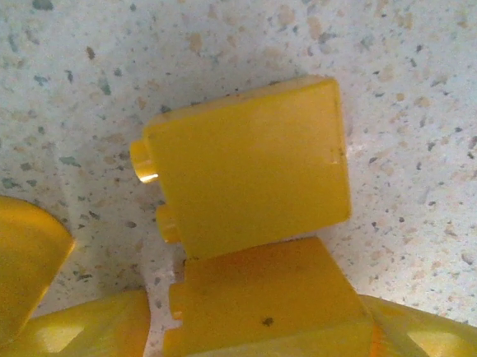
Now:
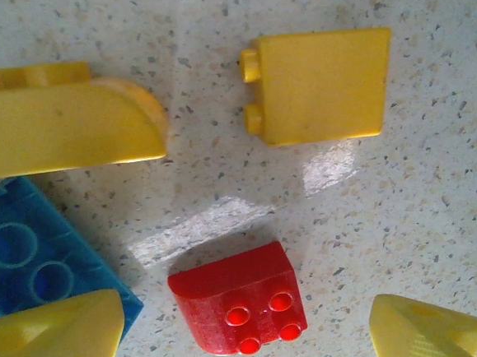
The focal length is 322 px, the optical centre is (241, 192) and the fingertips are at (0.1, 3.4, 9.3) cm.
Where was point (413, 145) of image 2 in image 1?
[410, 202]
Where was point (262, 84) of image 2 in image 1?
[162, 186]
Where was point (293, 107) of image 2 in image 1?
[212, 209]
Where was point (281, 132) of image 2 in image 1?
[203, 244]
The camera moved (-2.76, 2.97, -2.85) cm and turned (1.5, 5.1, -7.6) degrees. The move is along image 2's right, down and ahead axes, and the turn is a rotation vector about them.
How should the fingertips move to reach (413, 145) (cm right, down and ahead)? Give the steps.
In image 1: (410, 202)
Lens distortion: small
Without the rotation = (410, 202) rotated by (-1.5, -5.1, 7.6) degrees = (372, 229)
Shift in y = 229 − 145 = 84 px
Pixels from centre = 229 − 192 = 37 px
Depth = (focal length × move down − pixels from centre × move ahead) ÷ shift = (322 × 2.97 − 37 × (-2.85)) ÷ 84 = (956.34 − (-105.45)) ÷ 84 = 1061.79 ÷ 84 = 12.6 cm
Right of the camera = (x − centre x) × depth ÷ focal length = (413 − 241) × 12.6 ÷ 322 = 6.7 cm
Down from the camera = (y − centre y) × depth ÷ focal length = (145 − 192) × 12.6 ÷ 322 = -1.8 cm
From the fingertips = (right, down, depth) − fingertips = (6.7, -1.8, 12.6) − (0.1, 3.4, 9.3) = (6.6, -5.2, 3.3) cm
Is that point where the fingertips would close? no
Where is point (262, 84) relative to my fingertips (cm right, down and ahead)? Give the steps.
In image 1: (162, 186)
Lens distortion: small
Without the rotation = (162, 186) rotated by (-1.5, -5.1, 7.6) degrees = (132, 182)
Shift in x = 132 − 262 = -130 px
Pixels from centre = 132 − 241 = -109 px
Depth = (focal length × move right − pixels from centre × move ahead) ÷ shift = (322 × (-2.76) − (-109) × (-2.85)) ÷ (-130) = (-888.72 − 310.65) ÷ (-130) = -1199.37 ÷ (-130) = 9.2 cm
Right of the camera = (x − centre x) × depth ÷ focal length = (262 − 241) × 9.2 ÷ 322 = 0.6 cm
Down from the camera = (y − centre y) × depth ÷ focal length = (84 − 192) × 9.2 ÷ 322 = -3.1 cm
From the fingertips = (right, down, depth) − fingertips = (0.6, -3.1, 9.2) − (0.1, 3.4, 9.3) = (0.5, -6.5, -0.1) cm
Is that point where the fingertips would close? no
